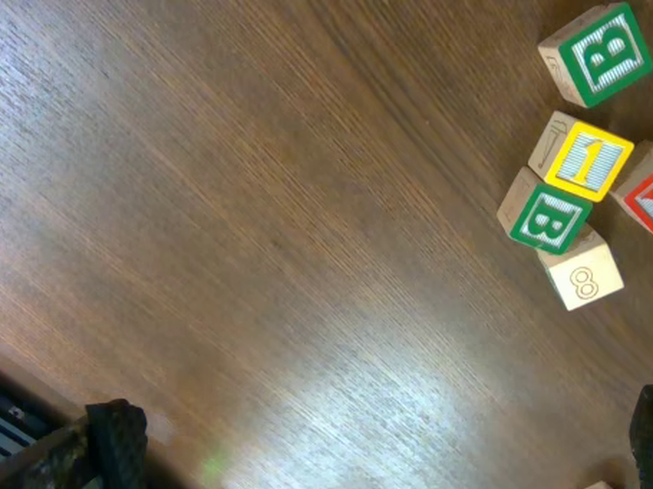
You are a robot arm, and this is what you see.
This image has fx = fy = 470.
From the gripper's perspective, how far above or below its aim is the yellow-faced cube at x=579, y=158?
Options: 2 centimeters down | 2 centimeters up
2 centimeters up

